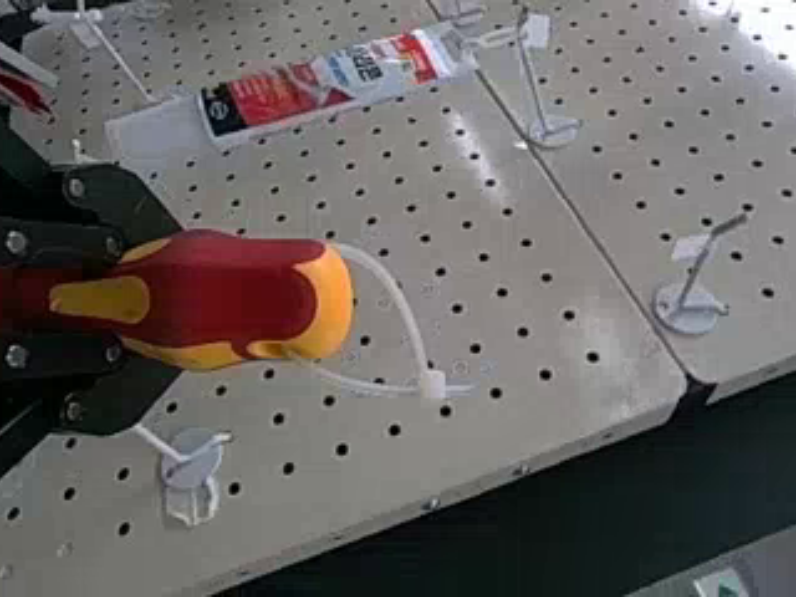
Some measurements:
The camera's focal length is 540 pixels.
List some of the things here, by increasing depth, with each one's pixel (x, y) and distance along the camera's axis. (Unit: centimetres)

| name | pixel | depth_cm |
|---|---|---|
| metal pegboard hook | [192, 458] | 28.3 |
| metal pegboard hook | [687, 307] | 30.3 |
| metal pegboard hook | [533, 31] | 32.4 |

